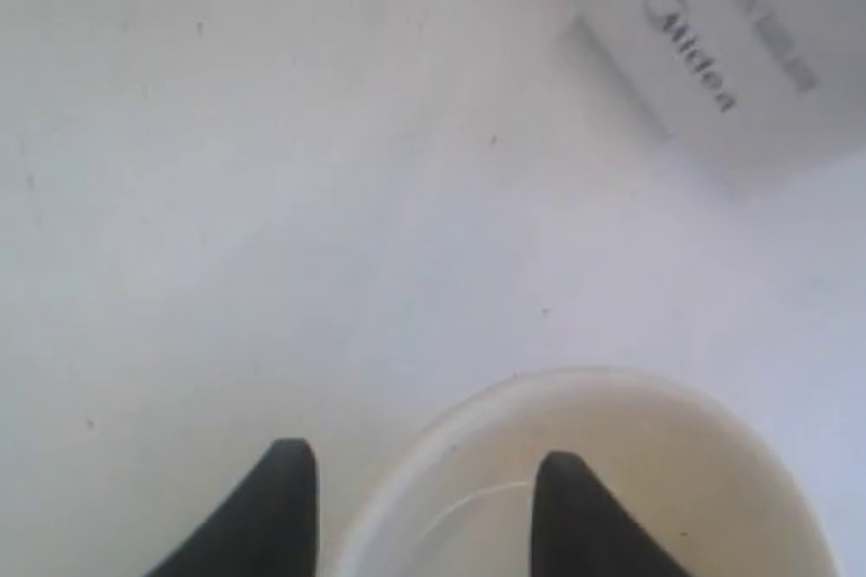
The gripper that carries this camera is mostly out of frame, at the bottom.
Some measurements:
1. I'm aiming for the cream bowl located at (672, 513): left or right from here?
Right
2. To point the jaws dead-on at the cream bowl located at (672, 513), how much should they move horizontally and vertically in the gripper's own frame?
2.4 in to the right / 2.1 in down
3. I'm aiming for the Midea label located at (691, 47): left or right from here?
Right
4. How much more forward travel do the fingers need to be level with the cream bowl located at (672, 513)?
3.7 in
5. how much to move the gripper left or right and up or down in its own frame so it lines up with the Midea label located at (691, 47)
2.5 in to the right / 2.4 in up
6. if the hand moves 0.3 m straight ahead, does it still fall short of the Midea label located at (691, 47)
No
